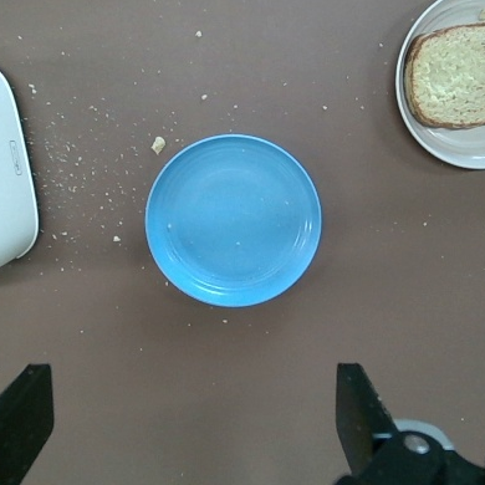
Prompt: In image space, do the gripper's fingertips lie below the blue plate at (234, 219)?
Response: yes

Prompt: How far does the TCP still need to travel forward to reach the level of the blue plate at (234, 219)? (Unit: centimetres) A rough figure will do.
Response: 40

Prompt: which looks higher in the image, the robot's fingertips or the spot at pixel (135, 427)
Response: the robot's fingertips

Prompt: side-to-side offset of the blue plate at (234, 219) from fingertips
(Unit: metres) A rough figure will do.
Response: right by 0.02

